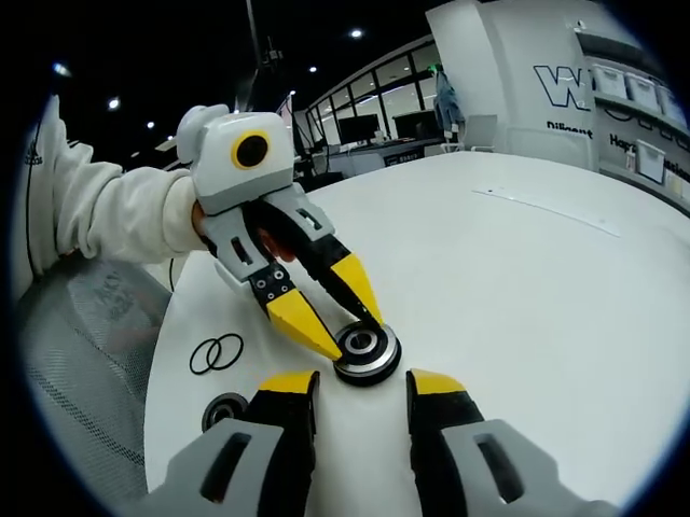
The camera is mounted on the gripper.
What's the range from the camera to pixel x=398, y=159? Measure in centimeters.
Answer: 206.7 centimeters.
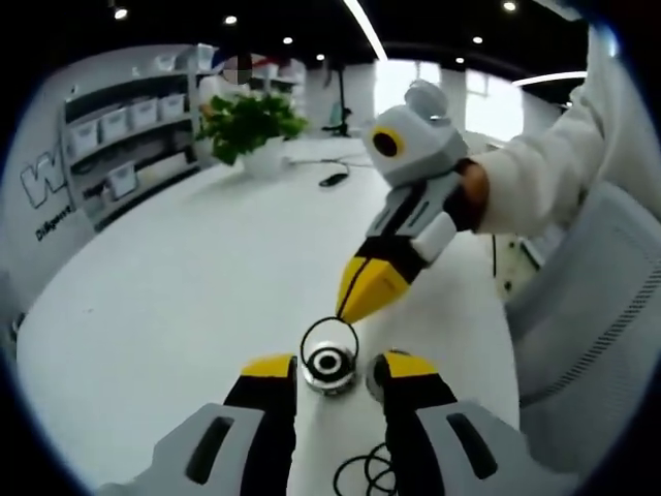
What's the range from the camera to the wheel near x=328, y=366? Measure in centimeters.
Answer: 14.6 centimeters.
